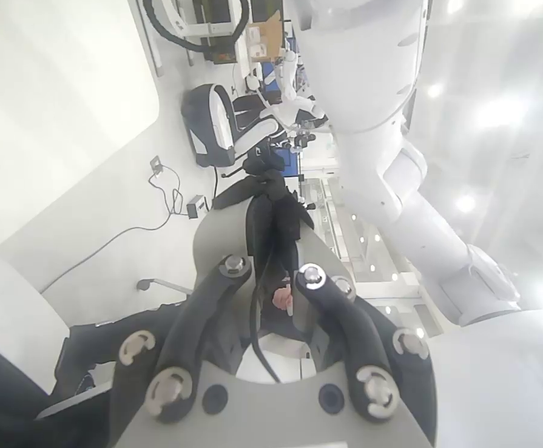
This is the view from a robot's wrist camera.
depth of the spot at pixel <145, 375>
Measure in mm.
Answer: Along the camera's viewing axis, the spot at pixel <145, 375> is 73 millimeters out.
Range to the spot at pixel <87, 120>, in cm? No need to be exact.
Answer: From where the picture was taken, the spot at pixel <87, 120> is about 35 centimeters away.
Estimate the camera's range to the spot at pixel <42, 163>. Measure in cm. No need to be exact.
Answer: The range from the camera to the spot at pixel <42, 163> is 29 centimeters.
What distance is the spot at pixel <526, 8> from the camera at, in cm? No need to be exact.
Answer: The camera sees the spot at pixel <526, 8> at a depth of 346 centimeters.
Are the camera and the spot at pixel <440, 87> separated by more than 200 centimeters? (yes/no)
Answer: Yes
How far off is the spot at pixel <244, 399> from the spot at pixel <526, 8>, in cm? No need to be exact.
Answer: As the crow flies, the spot at pixel <526, 8> to the spot at pixel <244, 399> is 581 centimeters.
